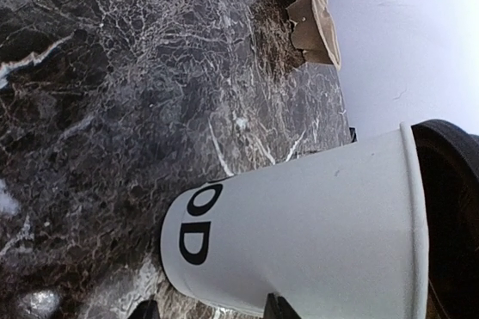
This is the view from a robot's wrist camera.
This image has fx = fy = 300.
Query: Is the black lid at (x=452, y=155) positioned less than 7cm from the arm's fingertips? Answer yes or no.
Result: No.
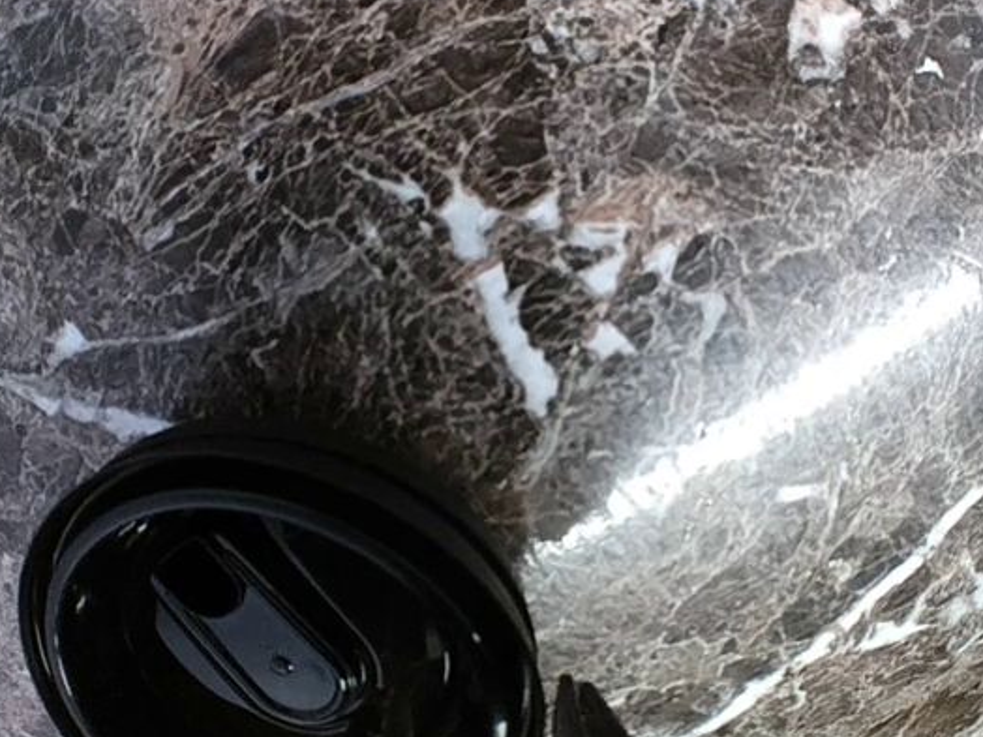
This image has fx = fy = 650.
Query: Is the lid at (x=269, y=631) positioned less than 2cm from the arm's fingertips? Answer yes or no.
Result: No.
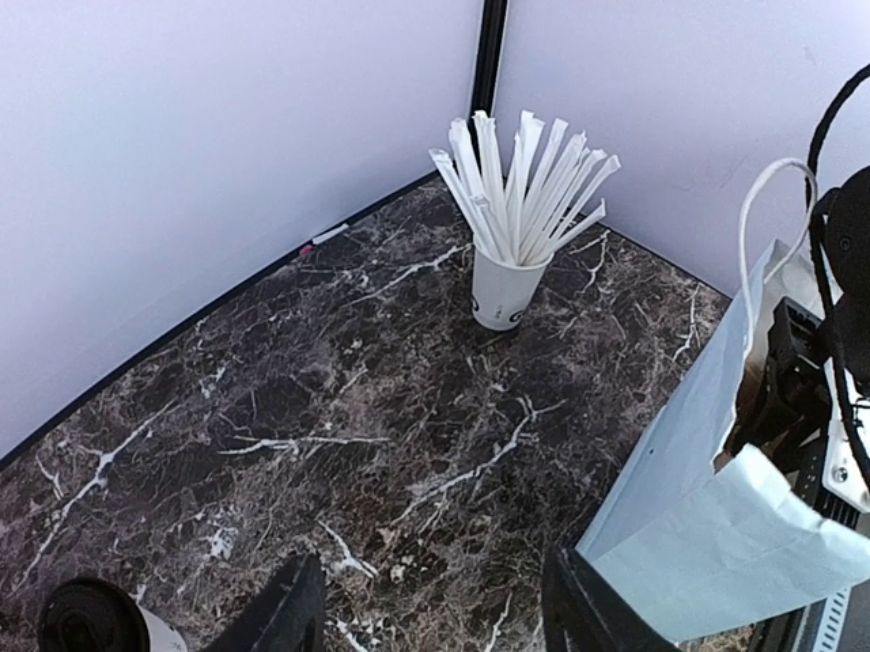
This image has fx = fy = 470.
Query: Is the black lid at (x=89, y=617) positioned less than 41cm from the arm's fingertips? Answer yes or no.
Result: Yes.
